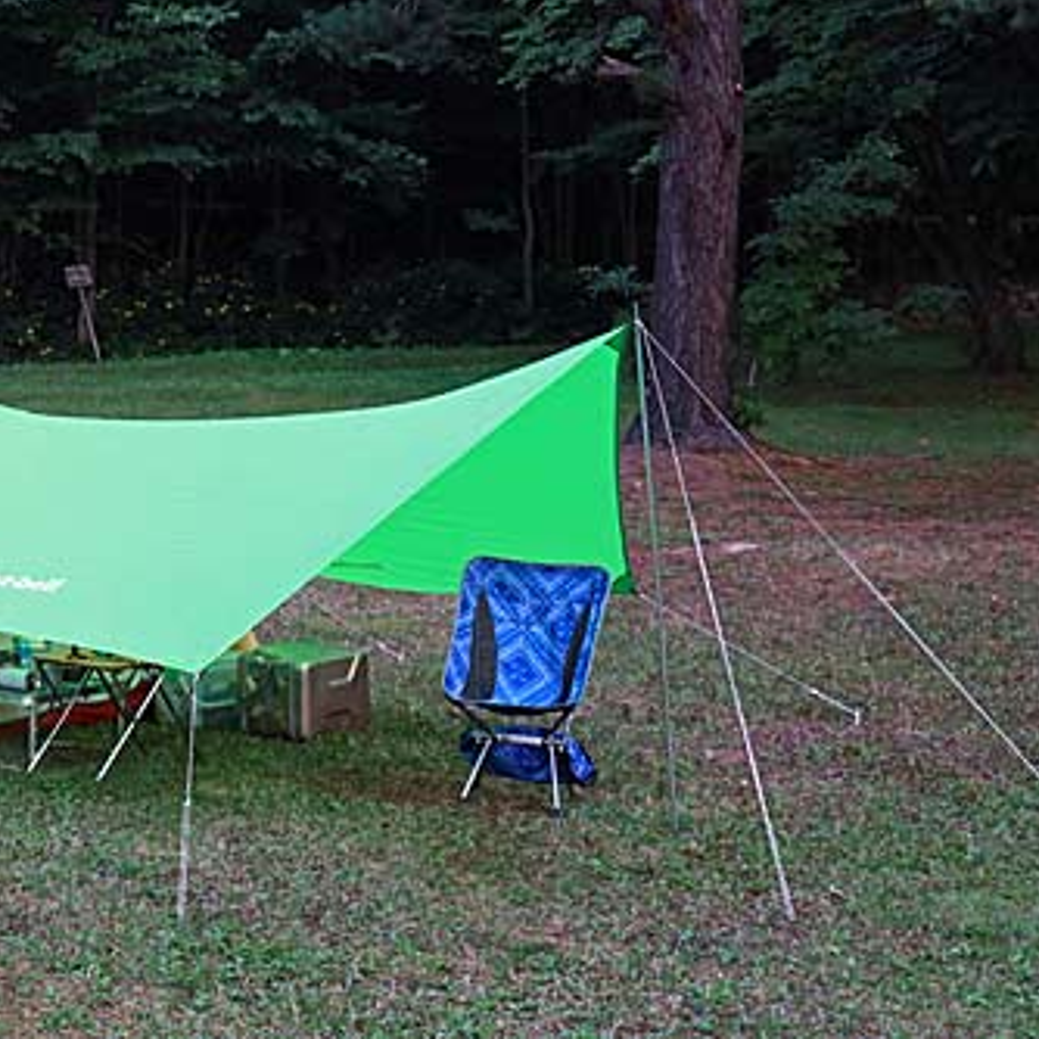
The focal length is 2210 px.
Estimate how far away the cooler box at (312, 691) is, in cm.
642.6
